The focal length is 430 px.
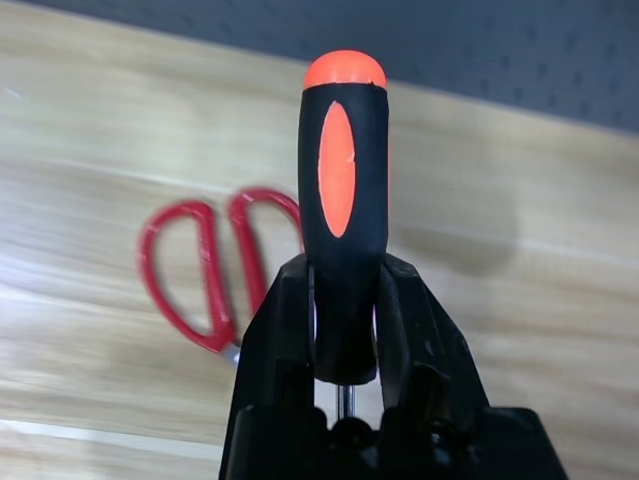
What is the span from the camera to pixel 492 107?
0.291 metres

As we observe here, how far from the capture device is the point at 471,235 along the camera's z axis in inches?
10.49

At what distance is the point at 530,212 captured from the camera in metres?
0.277

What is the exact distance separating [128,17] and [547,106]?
0.275 meters

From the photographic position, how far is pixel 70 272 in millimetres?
224

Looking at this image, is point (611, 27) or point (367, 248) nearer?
point (367, 248)

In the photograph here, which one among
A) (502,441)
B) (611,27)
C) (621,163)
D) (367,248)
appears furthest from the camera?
(621,163)

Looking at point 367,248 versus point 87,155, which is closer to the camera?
point 367,248

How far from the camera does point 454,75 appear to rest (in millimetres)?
268

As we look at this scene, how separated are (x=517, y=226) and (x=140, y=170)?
9.31 inches

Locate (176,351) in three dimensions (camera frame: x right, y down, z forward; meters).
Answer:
(-0.076, 0.059, 0.221)

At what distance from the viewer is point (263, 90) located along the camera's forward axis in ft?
0.884

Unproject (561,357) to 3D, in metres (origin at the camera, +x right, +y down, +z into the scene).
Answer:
(0.145, 0.070, 0.251)

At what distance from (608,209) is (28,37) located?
1.275ft

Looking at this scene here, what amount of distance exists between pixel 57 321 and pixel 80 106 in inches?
5.03

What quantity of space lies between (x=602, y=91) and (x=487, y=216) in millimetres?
104

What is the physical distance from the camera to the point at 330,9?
0.231 meters

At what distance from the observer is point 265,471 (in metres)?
0.056

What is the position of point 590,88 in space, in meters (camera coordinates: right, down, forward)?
(0.168, -0.094, 0.263)

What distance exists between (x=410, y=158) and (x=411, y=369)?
21.2cm

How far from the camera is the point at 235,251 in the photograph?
0.241 metres

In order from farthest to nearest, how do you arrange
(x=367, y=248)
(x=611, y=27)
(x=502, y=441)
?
(x=611, y=27)
(x=367, y=248)
(x=502, y=441)
